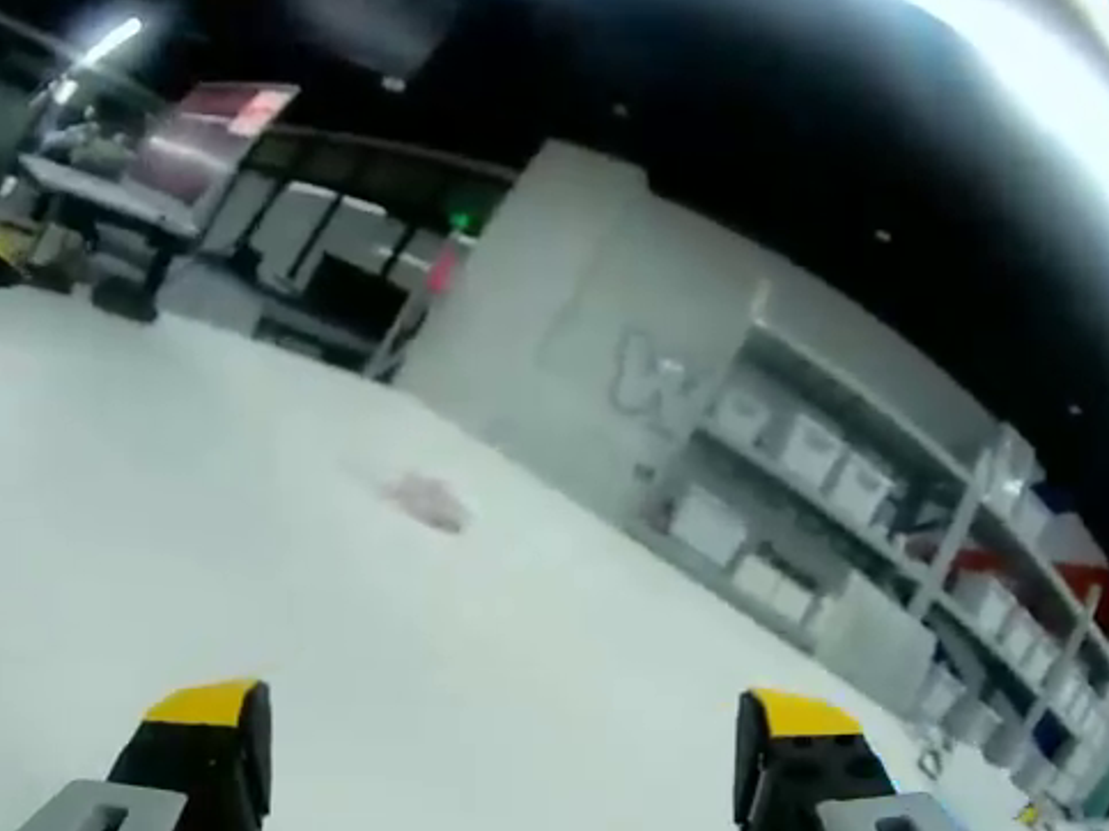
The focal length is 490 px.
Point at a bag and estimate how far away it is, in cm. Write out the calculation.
Pixel: (428, 503)
Endpoints: (390, 480), (470, 520)
Apparent size = √((470 - 390)² + (520 - 480)²) = 89 px
True size ≈ 8.8 cm
Depth = focal length × true size / apparent size = 490 × 8.8 / 89 = 48.4 cm
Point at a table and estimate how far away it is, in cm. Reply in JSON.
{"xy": [299, 657], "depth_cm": 18.9}
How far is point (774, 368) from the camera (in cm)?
240.3
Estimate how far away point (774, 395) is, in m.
2.546
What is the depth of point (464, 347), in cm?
302.4
